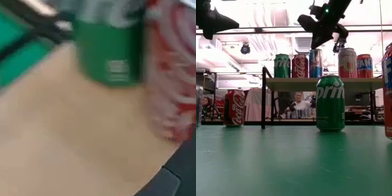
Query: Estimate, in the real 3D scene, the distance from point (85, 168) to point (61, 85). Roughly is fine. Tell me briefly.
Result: It comes to 7 cm.
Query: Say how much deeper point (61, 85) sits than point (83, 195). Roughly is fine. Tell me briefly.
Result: Point (61, 85) is 4 cm farther back.
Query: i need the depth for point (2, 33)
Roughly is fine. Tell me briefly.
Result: Approximately 50 cm.
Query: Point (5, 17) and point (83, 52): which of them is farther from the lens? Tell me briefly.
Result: That's point (5, 17).
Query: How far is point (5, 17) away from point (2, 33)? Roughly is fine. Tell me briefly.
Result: I get 3 cm.
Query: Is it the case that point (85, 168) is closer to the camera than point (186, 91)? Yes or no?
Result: No
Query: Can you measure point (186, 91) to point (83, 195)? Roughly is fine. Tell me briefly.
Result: That's roughly 10 cm.
